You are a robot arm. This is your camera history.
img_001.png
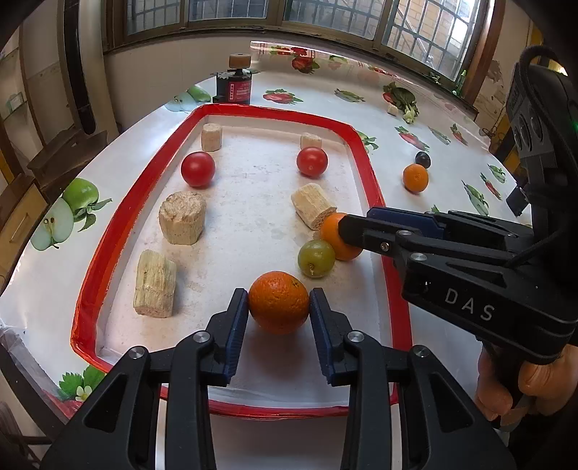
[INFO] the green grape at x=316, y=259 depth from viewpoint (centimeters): 14.1
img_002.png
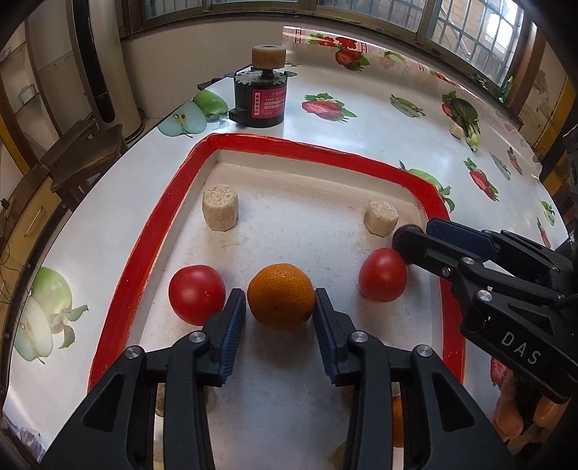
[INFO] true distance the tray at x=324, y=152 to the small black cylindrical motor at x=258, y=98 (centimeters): 9.6
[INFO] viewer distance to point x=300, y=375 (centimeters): 10.7
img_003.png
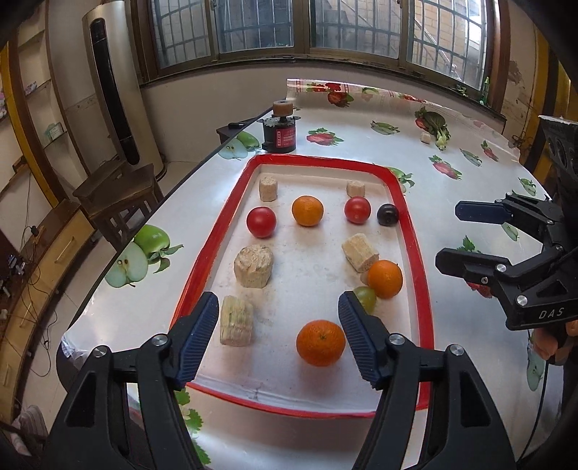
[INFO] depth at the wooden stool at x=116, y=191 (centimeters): 86.4
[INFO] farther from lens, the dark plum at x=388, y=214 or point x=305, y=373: dark plum at x=388, y=214
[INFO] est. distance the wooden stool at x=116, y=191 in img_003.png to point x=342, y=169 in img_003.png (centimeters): 105.6
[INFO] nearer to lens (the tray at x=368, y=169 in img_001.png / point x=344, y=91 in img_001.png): tray at x=368, y=169 in img_001.png
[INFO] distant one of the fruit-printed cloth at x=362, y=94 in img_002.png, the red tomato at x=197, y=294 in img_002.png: fruit-printed cloth
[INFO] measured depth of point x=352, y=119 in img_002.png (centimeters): 25.0
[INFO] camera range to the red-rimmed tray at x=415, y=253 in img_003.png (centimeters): 19.2
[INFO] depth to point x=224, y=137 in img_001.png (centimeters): 24.8
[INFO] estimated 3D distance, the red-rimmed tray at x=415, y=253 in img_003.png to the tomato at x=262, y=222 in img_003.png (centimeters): 16.1
